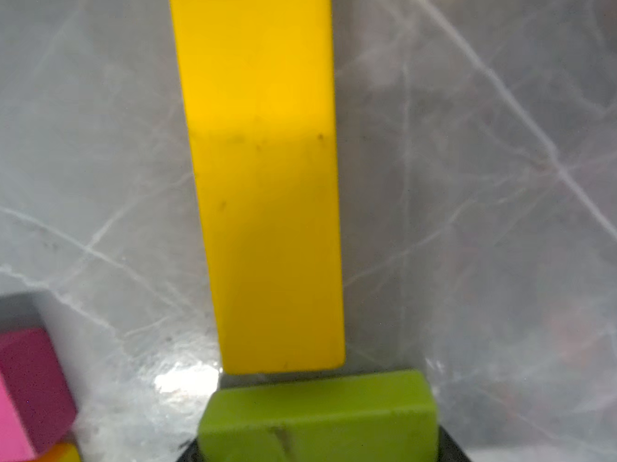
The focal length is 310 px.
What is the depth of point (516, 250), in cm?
8.2
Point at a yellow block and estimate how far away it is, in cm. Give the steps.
Pixel: (255, 62)
Opposite edges: (196, 185), (337, 179)
Size in pixels = √((337 - 196)² + (185 - 179)²) = 141 px
True size ≈ 2.8 cm
Distance = focal length × true size / size in pixels = 310 × 2.8 / 141 = 6.2 cm
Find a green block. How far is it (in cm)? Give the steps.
Pixel: (323, 444)
Opposite edges: (204, 457), (437, 433)
Size in pixels = √((437 - 204)² + (457 - 433)²) = 234 px
True size ≈ 5.8 cm
Distance = focal length × true size / size in pixels = 310 × 5.8 / 234 = 7.7 cm
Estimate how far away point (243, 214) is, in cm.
6.4
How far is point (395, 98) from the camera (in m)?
0.073
